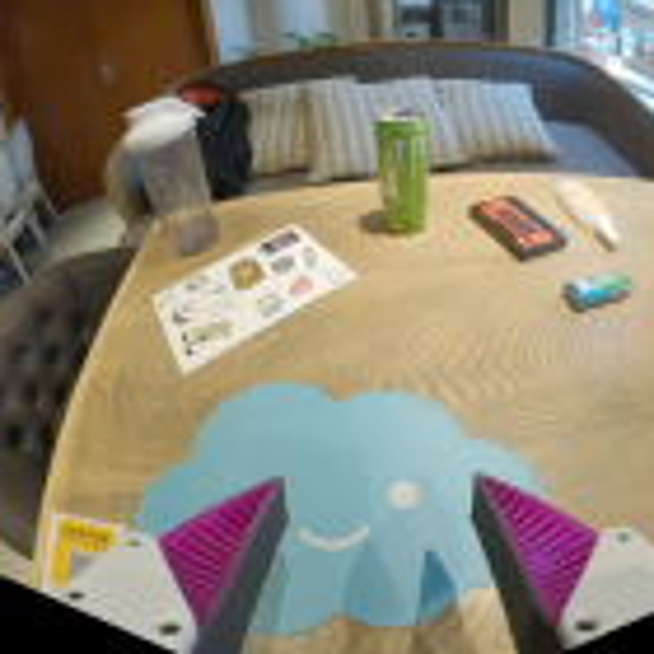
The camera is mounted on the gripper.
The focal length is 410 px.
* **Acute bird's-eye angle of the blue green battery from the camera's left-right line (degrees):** 4
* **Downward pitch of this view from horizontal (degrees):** 45
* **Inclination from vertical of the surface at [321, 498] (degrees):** 90
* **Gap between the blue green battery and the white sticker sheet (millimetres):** 231
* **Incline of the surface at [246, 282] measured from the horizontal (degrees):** 1
